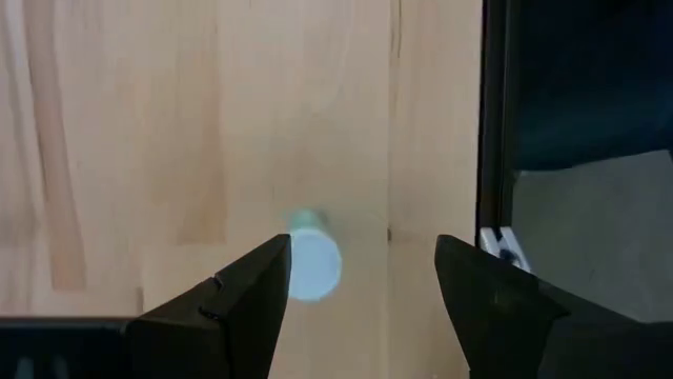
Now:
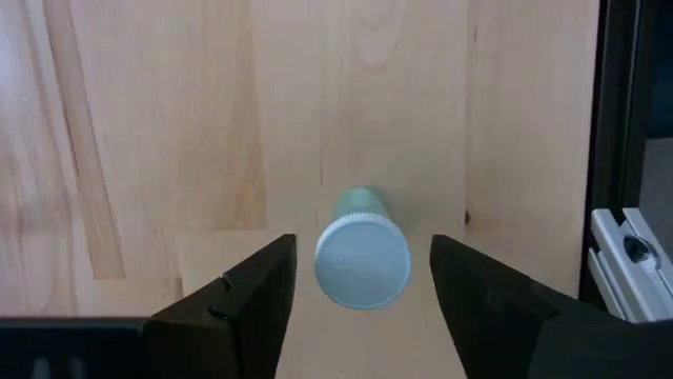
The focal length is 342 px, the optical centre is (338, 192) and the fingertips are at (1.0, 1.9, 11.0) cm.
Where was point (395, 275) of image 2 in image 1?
[330, 281]
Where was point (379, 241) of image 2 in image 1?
[321, 252]
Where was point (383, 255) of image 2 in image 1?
[322, 264]
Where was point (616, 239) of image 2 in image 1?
[495, 251]
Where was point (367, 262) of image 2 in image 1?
[312, 267]
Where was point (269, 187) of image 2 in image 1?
[229, 207]
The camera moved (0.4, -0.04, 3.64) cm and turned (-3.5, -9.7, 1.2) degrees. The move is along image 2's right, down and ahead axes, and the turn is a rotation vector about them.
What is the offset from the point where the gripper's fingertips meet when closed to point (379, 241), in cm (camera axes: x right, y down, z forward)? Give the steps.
Same point in image 1: (321, 252)
Lens distortion: small, but there's too little parallax to triangulate reliably
Depth ≈ 10.3 cm
Right of the camera = (x - centre x) · depth / focal length = (379 - 338) · 10.3 / 342 = 1.2 cm
Down from the camera = (y - centre y) · depth / focal length = (241 - 192) · 10.3 / 342 = 1.5 cm
Offset = (right, down, depth) - fingertips = (1.2, 1.5, 10.3) - (1.0, 1.9, 11.0) = (0.2, -0.4, -0.7) cm
Is that point where the fingertips would close? yes
